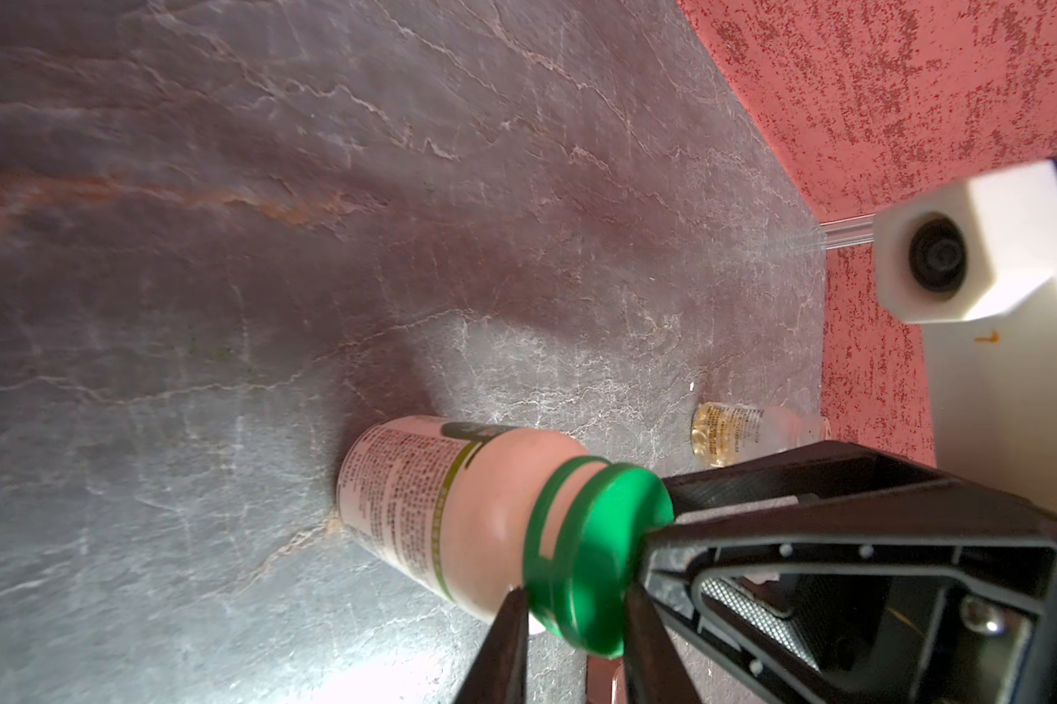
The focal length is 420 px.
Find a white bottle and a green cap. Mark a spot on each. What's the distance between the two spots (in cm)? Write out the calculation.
White bottle: at (488, 509), depth: about 10.6 cm
Green cap: at (578, 584), depth: about 8.8 cm
Offset across the image: about 2.5 cm
Depth offset = 10.6 - 8.8 = 1.8 cm
Distance = sqrt(offset across the image^2 + depth offset^2) = sqrt(2.5^2 + 1.8^2) = 3.1 cm
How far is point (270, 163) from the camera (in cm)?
13.7
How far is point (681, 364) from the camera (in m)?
0.343
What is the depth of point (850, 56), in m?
0.399
